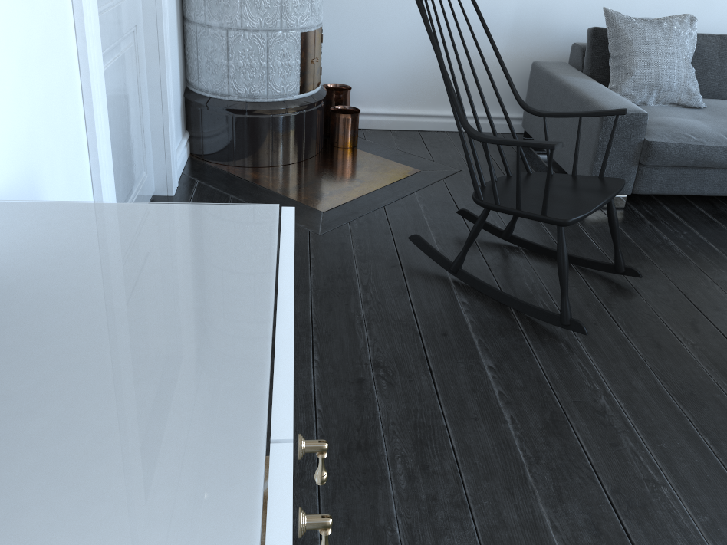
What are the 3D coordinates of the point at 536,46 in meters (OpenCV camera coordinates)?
(1.03, -1.35, 3.89)

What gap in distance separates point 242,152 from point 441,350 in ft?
5.55

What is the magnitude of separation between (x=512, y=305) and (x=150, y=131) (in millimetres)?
1681

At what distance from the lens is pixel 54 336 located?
935 centimetres

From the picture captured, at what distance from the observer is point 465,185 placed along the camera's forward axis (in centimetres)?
334

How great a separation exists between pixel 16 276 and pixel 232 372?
127 inches

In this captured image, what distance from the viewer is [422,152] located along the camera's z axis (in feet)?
12.3

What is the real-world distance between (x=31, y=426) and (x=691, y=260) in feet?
27.8

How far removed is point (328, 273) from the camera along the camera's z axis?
8.24 feet

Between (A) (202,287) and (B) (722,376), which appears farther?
(A) (202,287)

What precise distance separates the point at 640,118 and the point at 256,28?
181 cm

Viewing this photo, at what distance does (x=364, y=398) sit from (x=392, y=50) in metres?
2.52

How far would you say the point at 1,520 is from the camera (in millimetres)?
8319

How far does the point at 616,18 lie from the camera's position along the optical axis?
3345 mm

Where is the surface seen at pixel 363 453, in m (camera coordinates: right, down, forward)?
(0.00, 0.45, 1.75)

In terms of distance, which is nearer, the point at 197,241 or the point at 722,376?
the point at 722,376

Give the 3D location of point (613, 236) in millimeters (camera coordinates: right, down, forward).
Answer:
(934, -134, 2504)

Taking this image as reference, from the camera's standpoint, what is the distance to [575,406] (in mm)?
1944

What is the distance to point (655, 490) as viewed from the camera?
5.57 feet

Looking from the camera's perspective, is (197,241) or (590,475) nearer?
(590,475)

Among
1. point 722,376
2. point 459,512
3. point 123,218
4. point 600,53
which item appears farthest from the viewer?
point 123,218

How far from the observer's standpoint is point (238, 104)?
10.6ft

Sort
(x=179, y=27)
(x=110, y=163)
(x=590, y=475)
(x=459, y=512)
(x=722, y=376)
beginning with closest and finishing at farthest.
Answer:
(x=459, y=512) → (x=590, y=475) → (x=110, y=163) → (x=722, y=376) → (x=179, y=27)
